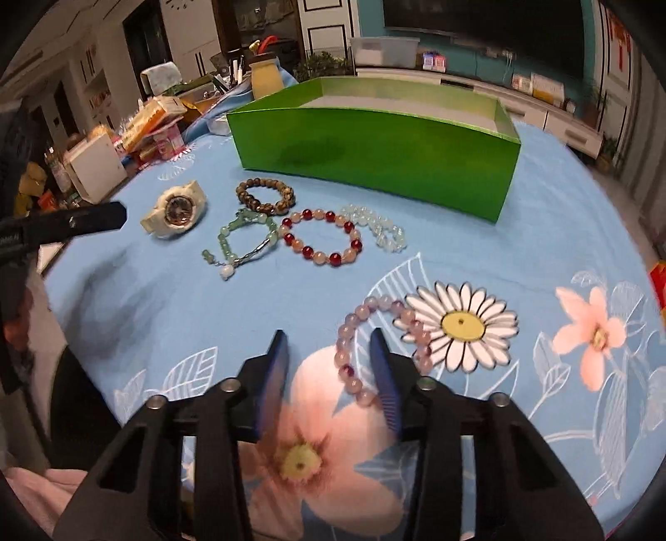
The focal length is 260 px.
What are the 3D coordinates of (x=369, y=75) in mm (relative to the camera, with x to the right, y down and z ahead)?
(287, -1376, 1409)

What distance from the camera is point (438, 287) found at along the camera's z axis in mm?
145

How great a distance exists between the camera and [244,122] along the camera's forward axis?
218 millimetres

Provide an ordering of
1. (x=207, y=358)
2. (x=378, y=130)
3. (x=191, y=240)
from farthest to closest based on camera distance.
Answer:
1. (x=191, y=240)
2. (x=378, y=130)
3. (x=207, y=358)

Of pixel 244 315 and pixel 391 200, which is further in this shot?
pixel 391 200

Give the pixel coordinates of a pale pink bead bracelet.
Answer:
[343, 343]

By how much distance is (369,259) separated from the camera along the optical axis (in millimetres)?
166

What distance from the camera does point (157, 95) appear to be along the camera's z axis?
454 millimetres

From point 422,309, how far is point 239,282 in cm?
11.6

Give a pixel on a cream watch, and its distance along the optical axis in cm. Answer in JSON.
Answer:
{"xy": [177, 207], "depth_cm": 19.8}

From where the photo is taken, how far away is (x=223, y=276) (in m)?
0.17

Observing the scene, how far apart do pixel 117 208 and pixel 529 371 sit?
263mm

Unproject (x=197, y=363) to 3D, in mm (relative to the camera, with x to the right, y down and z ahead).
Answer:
(-77, 54, 128)

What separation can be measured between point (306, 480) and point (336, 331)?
3.14 inches

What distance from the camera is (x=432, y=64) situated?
1.24 meters

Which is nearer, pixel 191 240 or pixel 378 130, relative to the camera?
pixel 378 130

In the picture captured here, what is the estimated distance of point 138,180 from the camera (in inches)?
13.36

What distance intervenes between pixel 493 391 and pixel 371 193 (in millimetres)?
179

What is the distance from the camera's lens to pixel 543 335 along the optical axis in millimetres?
112

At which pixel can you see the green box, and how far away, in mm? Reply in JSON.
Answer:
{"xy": [374, 153], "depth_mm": 187}
